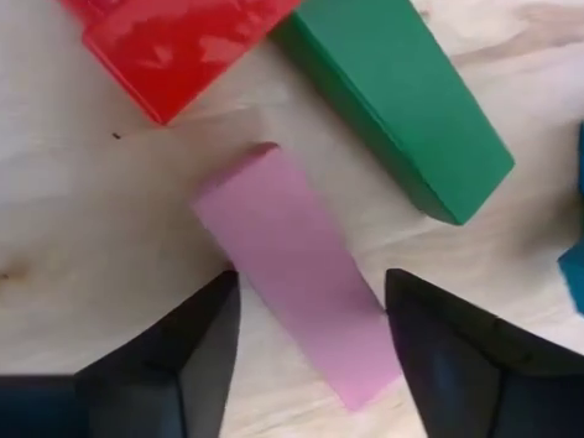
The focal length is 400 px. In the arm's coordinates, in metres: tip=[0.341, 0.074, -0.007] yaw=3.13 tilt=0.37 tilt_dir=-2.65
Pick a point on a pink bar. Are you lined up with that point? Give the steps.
Pink bar: pixel (295, 274)
Where the gripper would land: (307, 285)
Offset right in the image ≈ -0.008 m
Offset up in the image ≈ 0.007 m
Image right, in the arm's axes = (cos(yaw), sin(yaw)) = (cos(3.13), sin(3.13)) = (-1.000, 0.012)
Image up, in the arm's axes = (-sin(yaw), cos(yaw)) = (-0.012, -1.000)
Move = offset right * image right + offset up * image up = -0.008 * (-1.000, 0.012) + 0.007 * (-0.012, -1.000) = (0.008, -0.007) m
Goal = tip + move = (0.341, 0.074) + (0.008, -0.007) = (0.349, 0.067) m
Distance to move = sqrt(0.008^2 + (-0.007)^2) = 0.011 m
Lined up (within 0.02 m)? 0.011 < 0.02, so yes
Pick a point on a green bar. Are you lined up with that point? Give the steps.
Green bar: pixel (389, 102)
Where the gripper would land: (307, 285)
Offset right in the image ≈ 0.010 m
Offset up in the image ≈ 0.047 m
Image right, in the arm's axes = (cos(yaw), sin(yaw)) = (cos(3.13), sin(3.13)) = (-1.000, 0.012)
Image up, in the arm's axes = (-sin(yaw), cos(yaw)) = (-0.012, -1.000)
Move = offset right * image right + offset up * image up = 0.010 * (-1.000, 0.012) + 0.047 * (-0.012, -1.000) = (-0.011, -0.047) m
Goal = tip + move = (0.341, 0.074) + (-0.011, -0.047) = (0.330, 0.027) m
Distance to move = sqrt((-0.011)^2 + (-0.047)^2) = 0.048 m
Lined up (within 0.02 m)? 0.048 >= 0.02, so no
